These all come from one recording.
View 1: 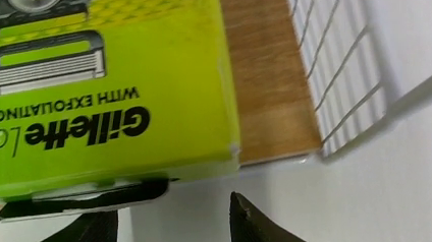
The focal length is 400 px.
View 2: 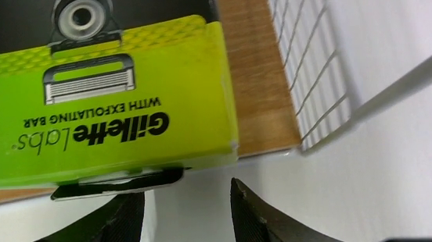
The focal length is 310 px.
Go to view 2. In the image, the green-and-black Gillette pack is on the left.
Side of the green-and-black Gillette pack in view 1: left.
